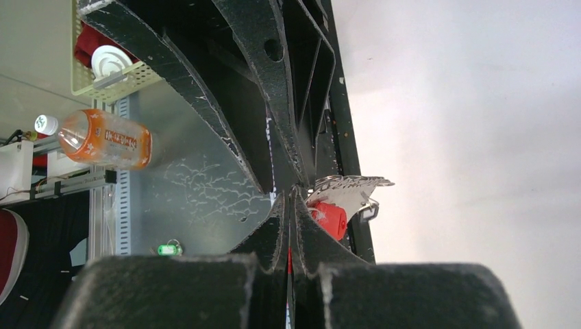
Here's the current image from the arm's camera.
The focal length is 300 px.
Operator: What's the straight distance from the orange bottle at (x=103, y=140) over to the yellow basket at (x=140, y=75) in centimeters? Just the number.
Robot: 17.7
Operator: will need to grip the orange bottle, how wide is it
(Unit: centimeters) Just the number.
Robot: 9.7
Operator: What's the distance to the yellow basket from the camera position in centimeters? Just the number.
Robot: 62.5
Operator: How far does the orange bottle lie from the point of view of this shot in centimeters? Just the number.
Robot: 52.7
